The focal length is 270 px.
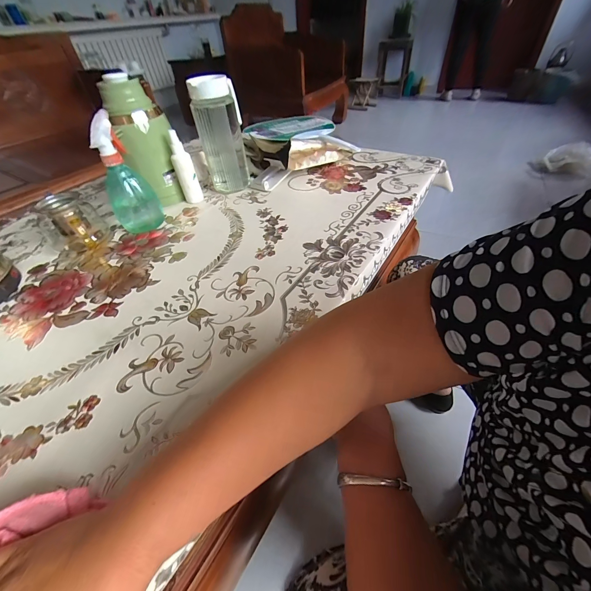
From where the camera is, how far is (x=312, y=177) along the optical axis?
0.651m

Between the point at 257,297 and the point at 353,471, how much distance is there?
0.778 feet

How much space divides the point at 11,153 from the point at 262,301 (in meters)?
1.747

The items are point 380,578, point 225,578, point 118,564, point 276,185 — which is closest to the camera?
point 118,564

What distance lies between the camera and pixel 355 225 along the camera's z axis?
0.502 meters

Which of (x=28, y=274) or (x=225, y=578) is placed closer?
(x=225, y=578)

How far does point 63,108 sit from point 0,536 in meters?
1.982

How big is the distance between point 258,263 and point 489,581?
44.6 centimetres

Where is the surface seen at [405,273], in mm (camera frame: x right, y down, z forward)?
(202, -41, 506)

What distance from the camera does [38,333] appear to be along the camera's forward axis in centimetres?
37.2

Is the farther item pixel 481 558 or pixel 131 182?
pixel 131 182

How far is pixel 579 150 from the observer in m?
1.533

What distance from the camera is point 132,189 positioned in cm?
48.9

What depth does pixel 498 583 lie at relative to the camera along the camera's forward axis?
0.266 metres

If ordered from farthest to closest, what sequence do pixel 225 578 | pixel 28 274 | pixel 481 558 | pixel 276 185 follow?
pixel 276 185 → pixel 28 274 → pixel 225 578 → pixel 481 558

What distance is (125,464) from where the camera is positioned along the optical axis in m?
0.250

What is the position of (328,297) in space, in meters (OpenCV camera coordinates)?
(0.046, 0.003, 0.381)

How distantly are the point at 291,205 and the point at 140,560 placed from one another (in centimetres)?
52.9

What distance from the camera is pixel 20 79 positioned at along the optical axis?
130.3 centimetres

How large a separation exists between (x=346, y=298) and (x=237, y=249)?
0.213 m

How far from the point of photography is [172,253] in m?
0.479

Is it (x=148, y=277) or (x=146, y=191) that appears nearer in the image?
(x=148, y=277)

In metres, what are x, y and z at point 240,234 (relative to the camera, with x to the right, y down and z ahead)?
(-0.101, -0.113, 0.507)
